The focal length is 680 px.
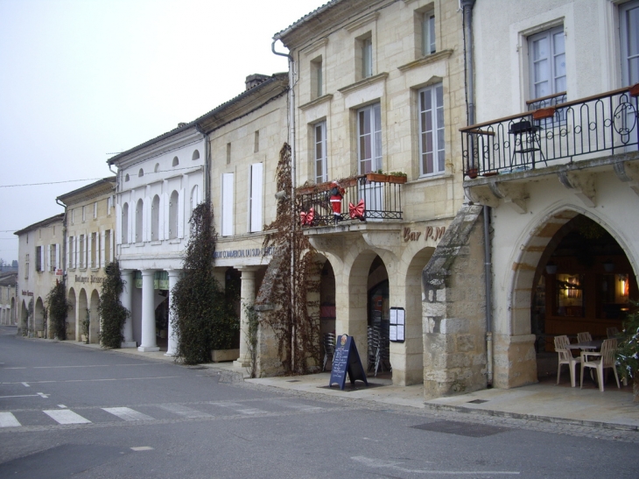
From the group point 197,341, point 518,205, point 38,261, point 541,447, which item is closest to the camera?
point 541,447

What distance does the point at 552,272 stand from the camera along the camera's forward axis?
17.0 metres

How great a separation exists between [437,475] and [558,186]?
570cm

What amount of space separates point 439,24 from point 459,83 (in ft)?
4.44

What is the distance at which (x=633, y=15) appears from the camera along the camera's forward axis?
9773 mm

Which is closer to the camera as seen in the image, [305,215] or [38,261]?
[305,215]

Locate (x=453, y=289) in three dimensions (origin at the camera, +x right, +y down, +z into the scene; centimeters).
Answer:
(224, 83, 1135)

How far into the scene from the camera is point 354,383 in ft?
45.5

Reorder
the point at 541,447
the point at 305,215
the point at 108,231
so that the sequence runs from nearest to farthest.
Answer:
the point at 541,447
the point at 305,215
the point at 108,231

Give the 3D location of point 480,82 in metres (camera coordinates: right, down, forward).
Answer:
(2.82, -2.75, 11.98)

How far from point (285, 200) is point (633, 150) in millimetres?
9580

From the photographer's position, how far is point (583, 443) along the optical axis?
777 centimetres

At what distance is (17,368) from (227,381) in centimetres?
796

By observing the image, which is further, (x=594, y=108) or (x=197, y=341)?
(x=197, y=341)

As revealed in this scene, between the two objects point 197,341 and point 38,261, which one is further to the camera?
point 38,261

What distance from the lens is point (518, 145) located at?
11.1 metres

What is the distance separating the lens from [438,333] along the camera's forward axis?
1134 cm

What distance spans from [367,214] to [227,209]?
325 inches

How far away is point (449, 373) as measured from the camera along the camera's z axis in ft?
36.9

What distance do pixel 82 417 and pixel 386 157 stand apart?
25.0ft

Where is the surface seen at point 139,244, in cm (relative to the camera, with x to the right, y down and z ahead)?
(-737, 22, 2794)

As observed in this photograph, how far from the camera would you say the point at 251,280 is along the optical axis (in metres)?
19.9

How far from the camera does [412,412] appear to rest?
35.8 ft
